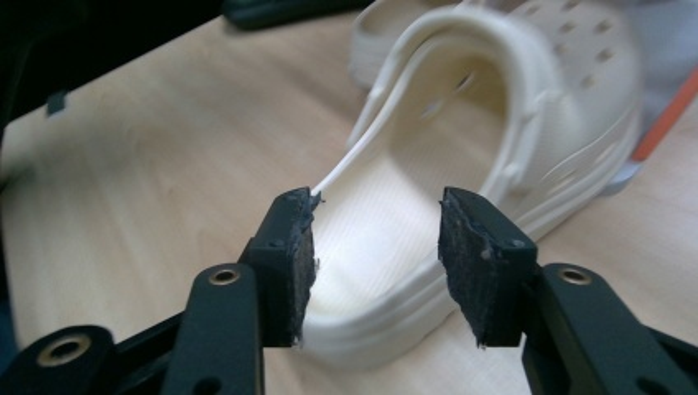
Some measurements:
Pixel x=425, y=23 sits 7.2 inches from the camera.
Pixel x=692, y=190 and pixel x=572, y=270 sit about 8.3 inches from each other.
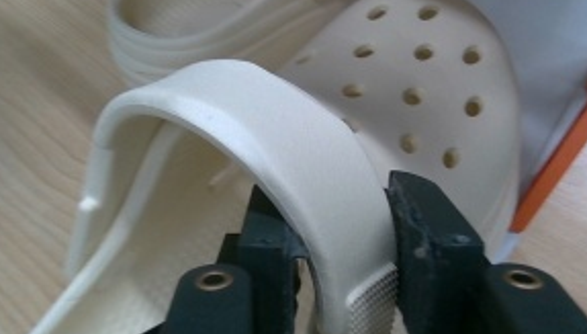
Pixel x=569, y=269 sits 7.6 inches from the camera.
Pixel x=41, y=203 and pixel x=569, y=269 sit about 9.9 inches from each other.
